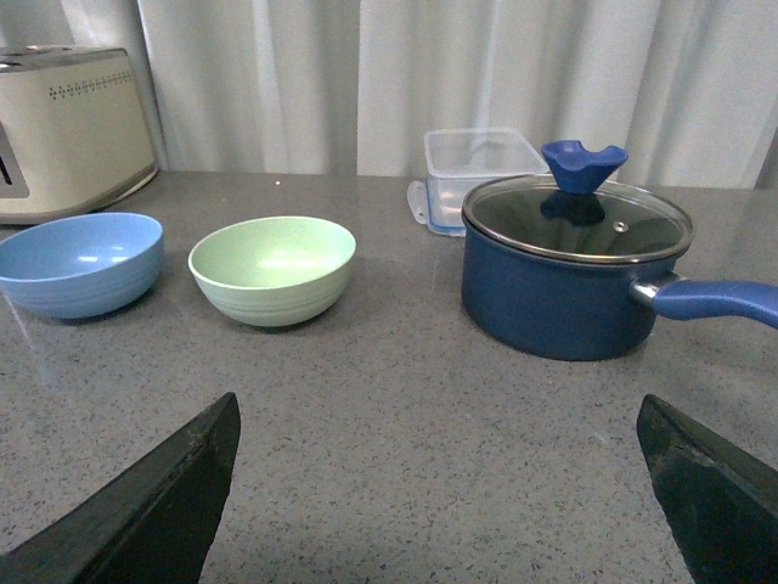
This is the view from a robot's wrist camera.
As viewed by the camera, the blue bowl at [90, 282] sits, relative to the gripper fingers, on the left.
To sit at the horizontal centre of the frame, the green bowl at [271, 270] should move right.
